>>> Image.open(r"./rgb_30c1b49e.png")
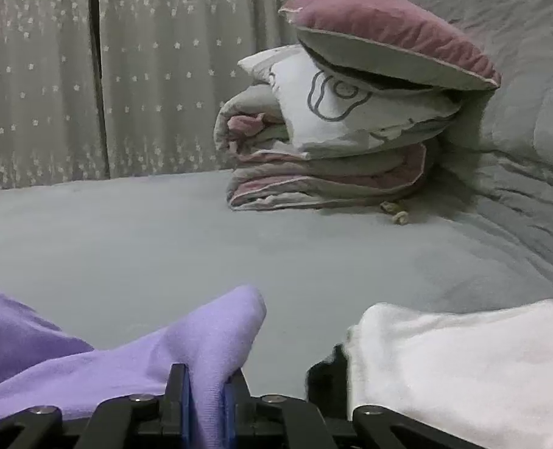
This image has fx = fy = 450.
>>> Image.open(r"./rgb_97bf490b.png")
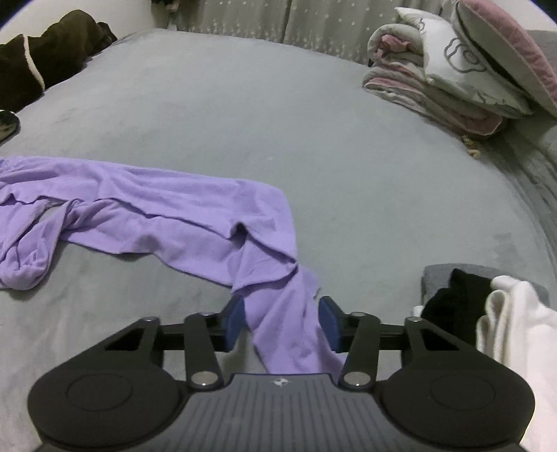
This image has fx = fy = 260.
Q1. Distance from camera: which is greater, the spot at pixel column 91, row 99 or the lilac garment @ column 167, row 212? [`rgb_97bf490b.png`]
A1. The spot at pixel column 91, row 99.

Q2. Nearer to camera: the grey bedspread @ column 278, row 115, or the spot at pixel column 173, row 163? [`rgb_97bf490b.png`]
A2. The spot at pixel column 173, row 163.

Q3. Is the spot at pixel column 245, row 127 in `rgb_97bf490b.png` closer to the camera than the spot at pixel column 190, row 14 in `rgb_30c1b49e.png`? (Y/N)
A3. Y.

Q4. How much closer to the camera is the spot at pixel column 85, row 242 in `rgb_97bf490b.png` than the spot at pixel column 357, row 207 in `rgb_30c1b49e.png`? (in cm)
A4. 81.2 cm.

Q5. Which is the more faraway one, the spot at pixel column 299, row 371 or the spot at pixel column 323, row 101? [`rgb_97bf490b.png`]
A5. The spot at pixel column 323, row 101.

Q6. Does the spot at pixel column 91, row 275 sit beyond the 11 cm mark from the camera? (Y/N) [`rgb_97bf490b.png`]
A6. Y.

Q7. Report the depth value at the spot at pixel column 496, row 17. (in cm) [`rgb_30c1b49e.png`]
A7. 80.1 cm.

